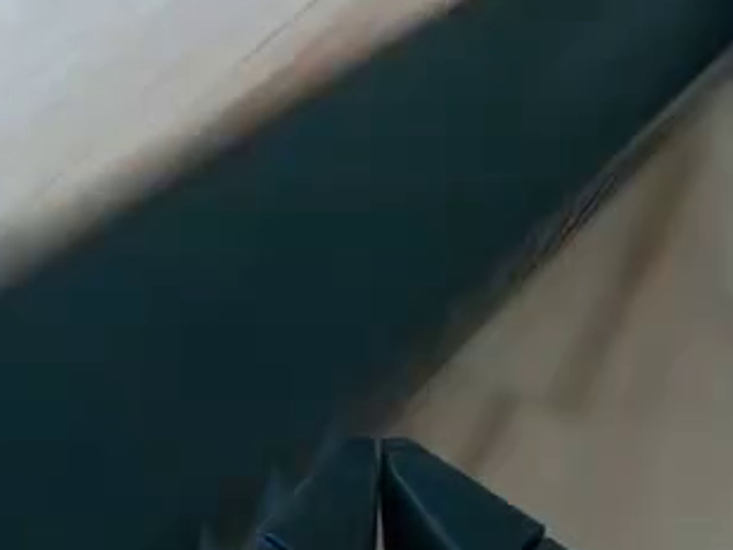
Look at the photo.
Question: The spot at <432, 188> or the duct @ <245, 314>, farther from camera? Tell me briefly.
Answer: That's the spot at <432, 188>.

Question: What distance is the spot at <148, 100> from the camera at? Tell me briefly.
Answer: Estimated at 21.6 cm.

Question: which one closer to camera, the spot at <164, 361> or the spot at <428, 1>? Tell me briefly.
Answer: the spot at <164, 361>

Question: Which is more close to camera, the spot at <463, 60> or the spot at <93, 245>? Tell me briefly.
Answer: The spot at <93, 245> is in front.

